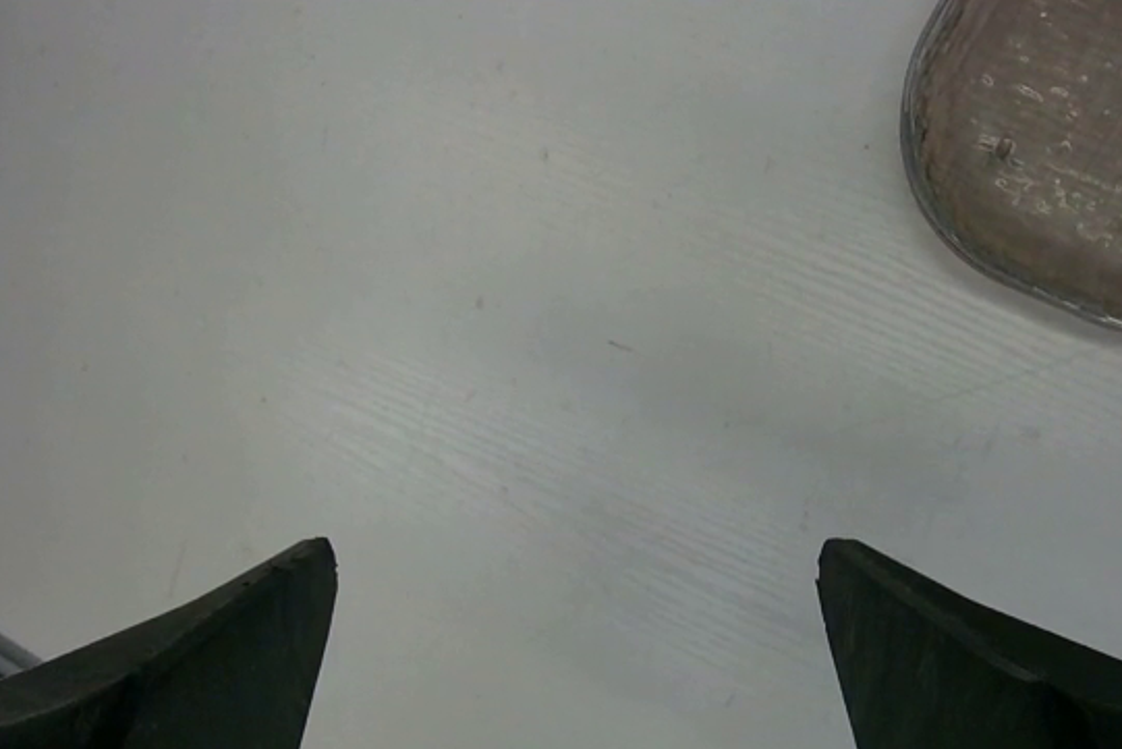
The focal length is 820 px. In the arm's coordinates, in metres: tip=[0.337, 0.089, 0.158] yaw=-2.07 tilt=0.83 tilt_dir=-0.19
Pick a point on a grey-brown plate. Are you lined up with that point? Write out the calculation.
Grey-brown plate: pixel (1091, 133)
Where the gripper would land if lowered vertically: (716, 476)
Error right in the image ≈ 0.120 m
Error up in the image ≈ 0.112 m
Image right, in the arm's axes = (cos(yaw), sin(yaw)) = (cos(-2.07), sin(-2.07)) = (-0.479, -0.878)
Image up, in the arm's axes = (-sin(yaw), cos(yaw)) = (0.878, -0.479)
Move = error right · image right + error up · image up = 0.120 · (-0.479, -0.878) + 0.112 · (0.878, -0.479) = (0.041, -0.159) m
Goal = tip + move = (0.337, 0.089) + (0.041, -0.159) = (0.378, -0.070) m
Length of the move = √(0.041² + (-0.159)²) = 0.164 m
Lined up (within 0.02 m)? 0.164 ≥ 0.02, so no
